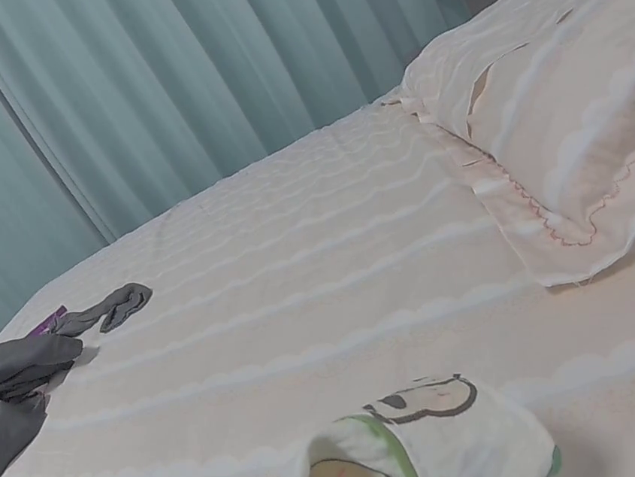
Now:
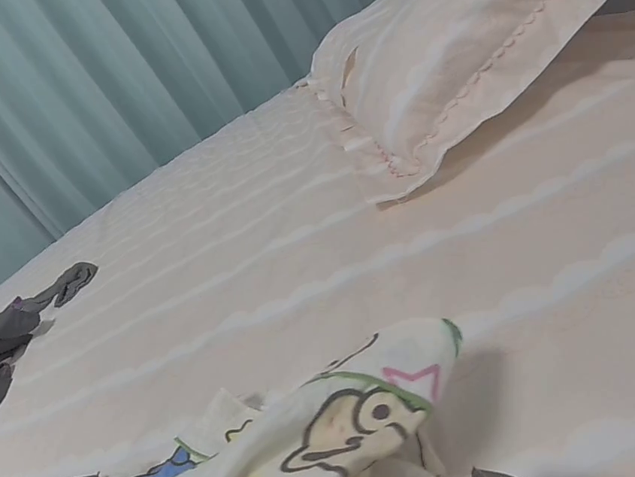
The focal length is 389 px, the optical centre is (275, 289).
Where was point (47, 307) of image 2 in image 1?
[92, 329]
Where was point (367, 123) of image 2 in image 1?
[513, 164]
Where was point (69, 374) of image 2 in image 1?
[112, 436]
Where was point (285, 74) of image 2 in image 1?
[362, 89]
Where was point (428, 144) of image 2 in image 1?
[608, 207]
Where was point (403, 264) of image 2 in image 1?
[605, 391]
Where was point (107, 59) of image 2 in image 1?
[174, 61]
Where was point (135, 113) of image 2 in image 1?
[200, 120]
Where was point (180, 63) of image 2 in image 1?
[250, 71]
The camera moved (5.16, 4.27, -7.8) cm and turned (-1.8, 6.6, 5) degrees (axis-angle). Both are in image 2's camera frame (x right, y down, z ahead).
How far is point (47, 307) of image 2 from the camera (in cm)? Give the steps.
In image 1: (92, 329)
Lens distortion: too large to triangulate
Depth ≈ 65.4 cm
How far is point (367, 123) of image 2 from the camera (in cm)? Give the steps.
In image 1: (513, 164)
Lens distortion: too large to triangulate
Depth ≈ 35.3 cm
